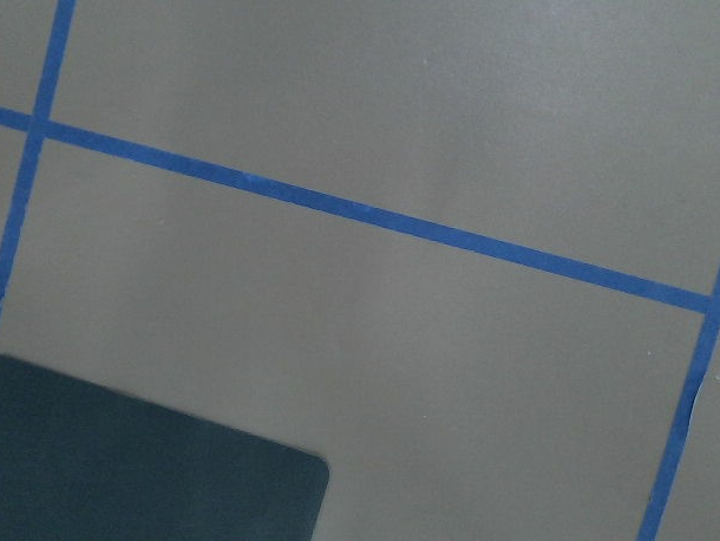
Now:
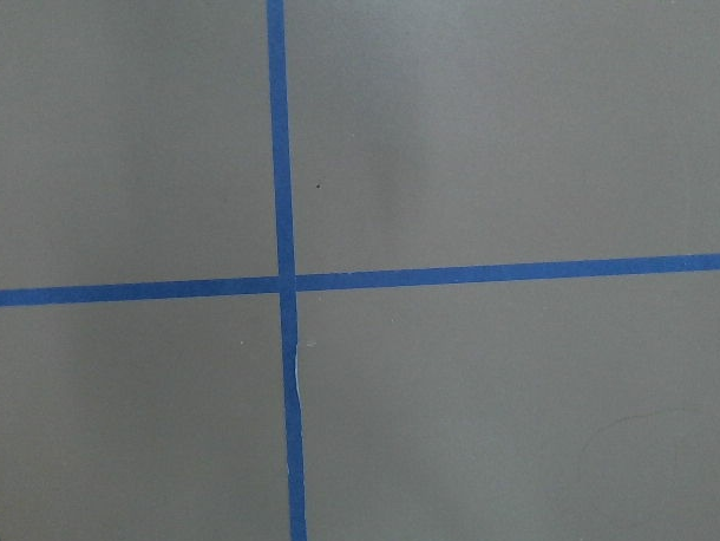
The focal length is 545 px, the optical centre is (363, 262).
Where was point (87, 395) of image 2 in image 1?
[472, 355]
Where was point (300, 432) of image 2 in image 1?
[676, 465]
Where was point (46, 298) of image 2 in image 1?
[466, 243]
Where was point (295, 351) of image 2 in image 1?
[701, 379]
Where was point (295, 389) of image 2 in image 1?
[687, 418]
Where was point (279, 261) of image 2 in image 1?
[716, 282]
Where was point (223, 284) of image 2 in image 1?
[652, 286]
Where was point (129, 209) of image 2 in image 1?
[582, 180]
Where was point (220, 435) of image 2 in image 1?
[593, 441]
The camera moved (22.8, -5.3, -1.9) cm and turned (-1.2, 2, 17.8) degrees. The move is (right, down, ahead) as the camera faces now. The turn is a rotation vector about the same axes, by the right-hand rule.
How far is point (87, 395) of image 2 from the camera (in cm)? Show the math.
Match in image 1: (472, 355)
Lens distortion: small
Without the rotation = (472, 355) rotated by (1.2, -2, -17.8) degrees = (474, 308)
Shift in x = 474 - 87 = 387 px
Pixels from centre = 474 - 363 = 111 px
Depth = (focal length · move right - pixels from centre · move ahead) / shift = (545 · 22.8 - 111 · (-1.9)) / 387 = (12426 - (-210.9)) / 387 = 12636.9 / 387 = 32.7 cm
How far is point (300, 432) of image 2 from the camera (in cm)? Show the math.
Match in image 1: (676, 465)
Lens distortion: small
Without the rotation = (676, 465) rotated by (1.2, -2, -17.8) degrees = (693, 349)
Shift in x = 693 - 300 = 393 px
Pixels from centre = 693 - 363 = 330 px
Depth = (focal length · move right - pixels from centre · move ahead) / shift = (545 · 22.8 - 330 · (-1.9)) / 393 = (12426 - (-627)) / 393 = 13053 / 393 = 33.2 cm
